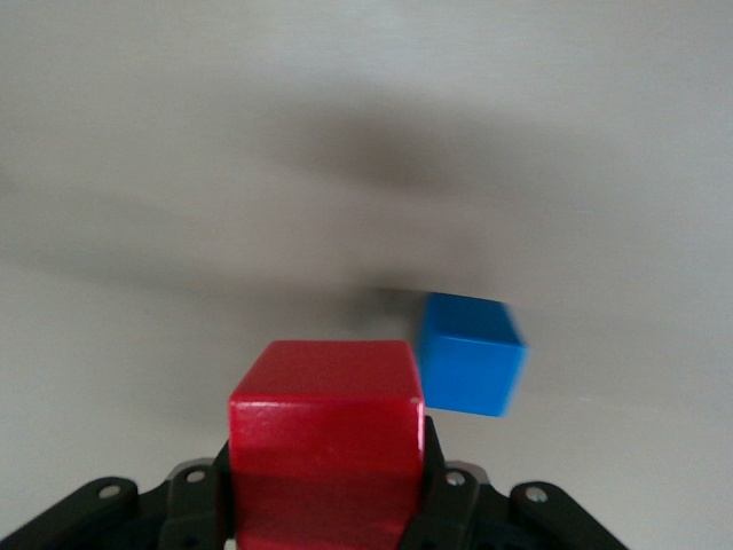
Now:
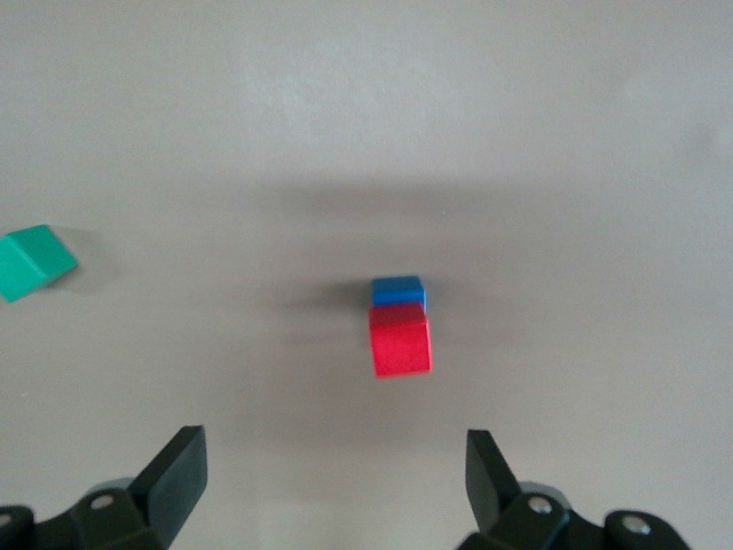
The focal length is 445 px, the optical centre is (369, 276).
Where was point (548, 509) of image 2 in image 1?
on the gripper
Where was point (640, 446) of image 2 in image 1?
out of view
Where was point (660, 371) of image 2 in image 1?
out of view
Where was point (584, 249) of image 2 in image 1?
out of view
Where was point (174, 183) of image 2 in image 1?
[119, 51]
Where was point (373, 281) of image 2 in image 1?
[433, 294]
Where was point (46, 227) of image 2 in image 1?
out of view
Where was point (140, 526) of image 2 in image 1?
on the gripper
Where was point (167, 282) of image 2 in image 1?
[91, 224]
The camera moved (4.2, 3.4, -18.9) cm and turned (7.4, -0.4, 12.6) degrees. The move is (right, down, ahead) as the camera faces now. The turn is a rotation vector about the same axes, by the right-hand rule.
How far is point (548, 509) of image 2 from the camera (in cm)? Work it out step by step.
In image 1: it moves with the camera, so can't triangulate
Depth ~ 10.2 cm
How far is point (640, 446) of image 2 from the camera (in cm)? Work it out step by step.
In image 1: out of view, so can't triangulate
Depth ~ 52.3 cm
